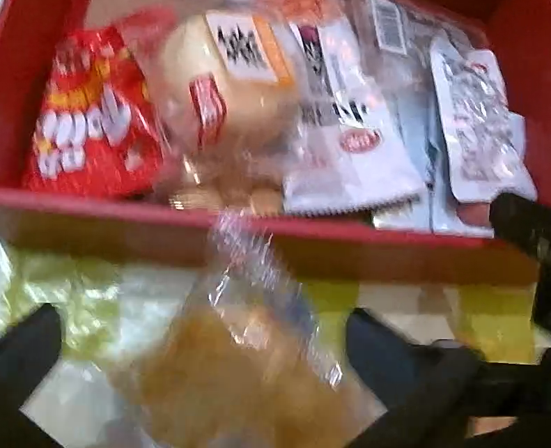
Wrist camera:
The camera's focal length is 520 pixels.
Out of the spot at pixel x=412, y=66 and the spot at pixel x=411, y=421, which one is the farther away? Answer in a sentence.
My answer is the spot at pixel x=412, y=66.
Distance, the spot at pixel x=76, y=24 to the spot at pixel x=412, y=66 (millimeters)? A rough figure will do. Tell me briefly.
About 184 millimeters, straight-line.
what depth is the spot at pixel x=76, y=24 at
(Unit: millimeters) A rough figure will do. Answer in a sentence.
I'd say 257 millimeters.
